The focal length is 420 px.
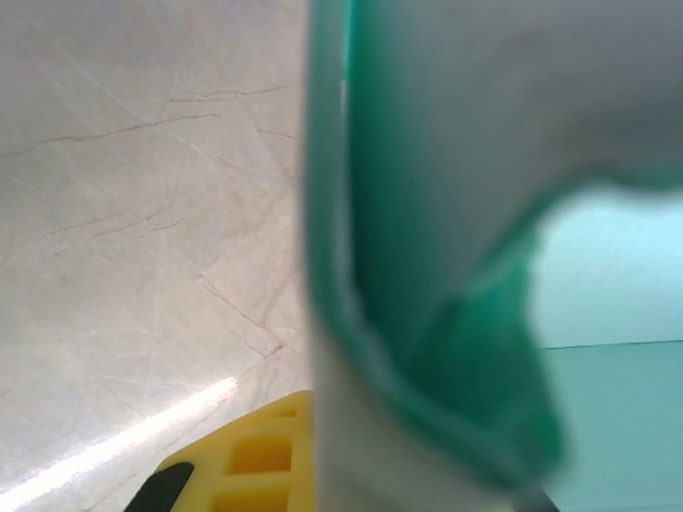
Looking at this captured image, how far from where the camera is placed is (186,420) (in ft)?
0.57

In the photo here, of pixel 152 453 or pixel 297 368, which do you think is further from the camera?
pixel 297 368

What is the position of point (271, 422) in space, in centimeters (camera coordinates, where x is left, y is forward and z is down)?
(1.1, 7.4, 2.9)

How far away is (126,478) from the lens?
157mm

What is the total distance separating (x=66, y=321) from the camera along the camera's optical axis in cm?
13.7

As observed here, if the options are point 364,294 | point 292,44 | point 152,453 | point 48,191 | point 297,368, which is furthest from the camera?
point 297,368

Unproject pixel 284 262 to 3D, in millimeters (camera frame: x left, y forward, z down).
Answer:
(24, 202, 3)

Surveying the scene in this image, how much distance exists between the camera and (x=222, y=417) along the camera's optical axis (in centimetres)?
18.6

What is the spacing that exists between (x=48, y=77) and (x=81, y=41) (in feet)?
0.05

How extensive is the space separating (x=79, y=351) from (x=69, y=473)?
0.04 metres

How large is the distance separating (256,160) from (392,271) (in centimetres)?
10.5

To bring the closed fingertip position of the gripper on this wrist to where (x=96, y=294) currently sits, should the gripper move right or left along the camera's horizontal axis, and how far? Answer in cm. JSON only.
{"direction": "left", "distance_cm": 8.3}

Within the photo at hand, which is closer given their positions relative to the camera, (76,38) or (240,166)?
(76,38)

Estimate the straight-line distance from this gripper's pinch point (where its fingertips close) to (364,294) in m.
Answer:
0.03

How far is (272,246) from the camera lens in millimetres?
196

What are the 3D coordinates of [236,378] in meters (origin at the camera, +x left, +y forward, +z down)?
(0.045, 0.189, 0.054)

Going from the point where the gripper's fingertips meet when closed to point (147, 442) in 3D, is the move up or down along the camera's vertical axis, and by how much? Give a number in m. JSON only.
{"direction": "down", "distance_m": 0.037}

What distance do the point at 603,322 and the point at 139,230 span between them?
0.588 ft

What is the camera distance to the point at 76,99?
0.13m

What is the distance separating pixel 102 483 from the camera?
15.1cm

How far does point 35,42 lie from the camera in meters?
0.12

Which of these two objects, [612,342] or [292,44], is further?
[292,44]

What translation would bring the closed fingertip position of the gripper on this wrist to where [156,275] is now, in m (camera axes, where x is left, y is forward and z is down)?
(0.068, 0.064, -0.028)

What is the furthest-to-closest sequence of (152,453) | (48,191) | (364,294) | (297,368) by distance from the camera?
1. (297,368)
2. (152,453)
3. (48,191)
4. (364,294)

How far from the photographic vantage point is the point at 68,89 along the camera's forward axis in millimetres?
130

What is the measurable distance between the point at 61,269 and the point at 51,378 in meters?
0.04

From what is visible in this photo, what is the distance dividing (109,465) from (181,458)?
116 mm
